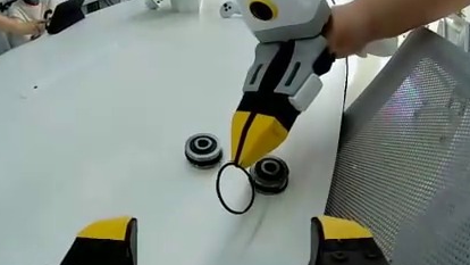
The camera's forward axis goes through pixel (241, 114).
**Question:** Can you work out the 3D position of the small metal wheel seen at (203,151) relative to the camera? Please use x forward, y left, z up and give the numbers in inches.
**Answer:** 10.2, 1.3, -1.8

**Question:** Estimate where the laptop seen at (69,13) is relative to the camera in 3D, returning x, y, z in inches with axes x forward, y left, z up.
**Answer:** 31.5, 28.1, 16.6

